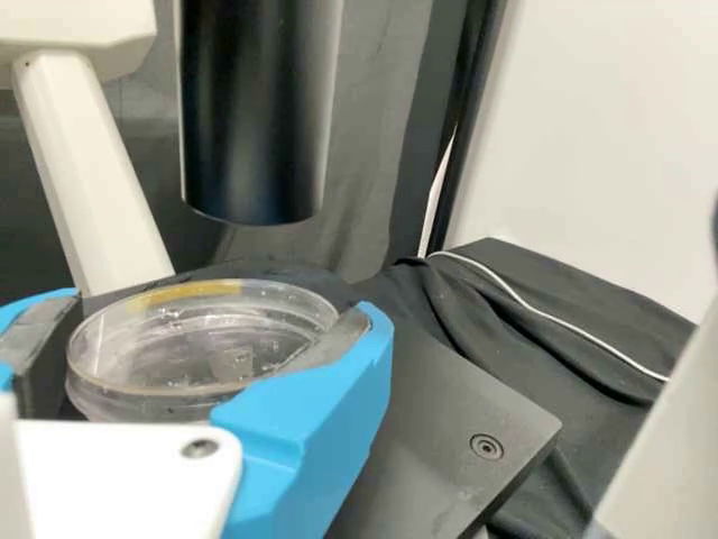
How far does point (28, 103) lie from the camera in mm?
257

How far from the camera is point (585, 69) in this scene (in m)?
0.688

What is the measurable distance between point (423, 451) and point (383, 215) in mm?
751

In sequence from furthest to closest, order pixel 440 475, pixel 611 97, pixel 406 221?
pixel 406 221
pixel 611 97
pixel 440 475

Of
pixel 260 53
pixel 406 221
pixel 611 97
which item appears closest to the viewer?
pixel 260 53

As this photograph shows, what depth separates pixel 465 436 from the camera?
0.614 feet

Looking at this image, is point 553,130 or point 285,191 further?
point 553,130

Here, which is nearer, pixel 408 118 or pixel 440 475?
pixel 440 475

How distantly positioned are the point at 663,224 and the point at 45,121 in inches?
26.90

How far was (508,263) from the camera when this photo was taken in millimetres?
712

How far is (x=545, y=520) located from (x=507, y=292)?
1.014 feet

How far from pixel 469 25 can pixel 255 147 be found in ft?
2.446

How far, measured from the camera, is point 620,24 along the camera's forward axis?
653mm

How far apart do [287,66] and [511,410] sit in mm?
152

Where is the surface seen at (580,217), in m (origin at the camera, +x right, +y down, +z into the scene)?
(0.317, -0.074, 0.726)

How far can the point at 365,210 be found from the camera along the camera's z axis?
0.885 metres

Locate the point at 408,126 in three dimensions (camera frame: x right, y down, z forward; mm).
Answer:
(81, -233, 827)

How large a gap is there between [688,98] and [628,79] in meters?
0.075

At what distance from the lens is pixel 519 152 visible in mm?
766

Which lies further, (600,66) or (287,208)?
(600,66)

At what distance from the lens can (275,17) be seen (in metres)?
0.116

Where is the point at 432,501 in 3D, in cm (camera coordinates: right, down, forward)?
(2.3, 7.4, 16.2)

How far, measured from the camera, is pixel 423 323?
55.8 centimetres
